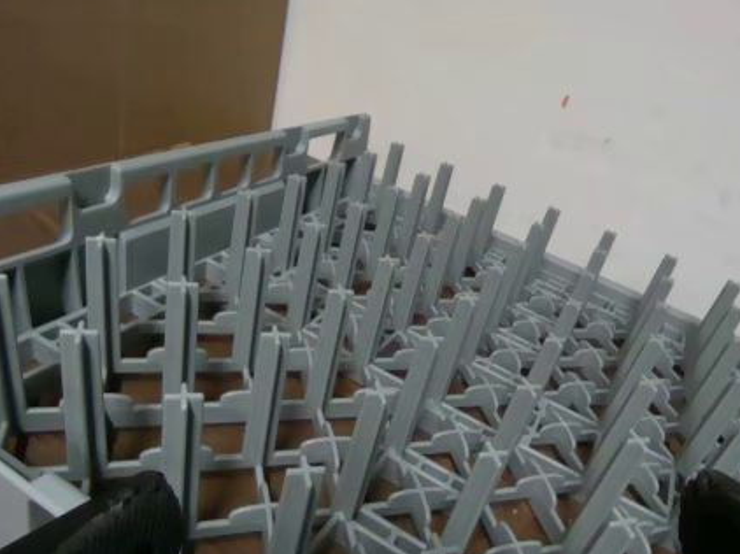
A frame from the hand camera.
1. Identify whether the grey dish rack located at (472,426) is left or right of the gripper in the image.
For alignment with the grey dish rack located at (472,426), the direction of travel is right.
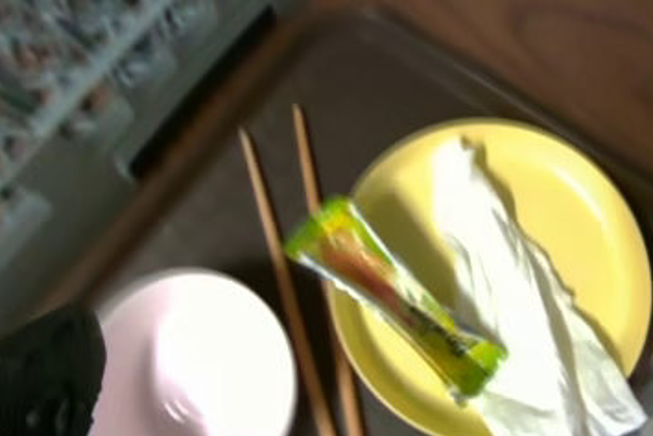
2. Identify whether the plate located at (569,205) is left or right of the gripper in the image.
For alignment with the plate located at (569,205), the direction of travel is right.
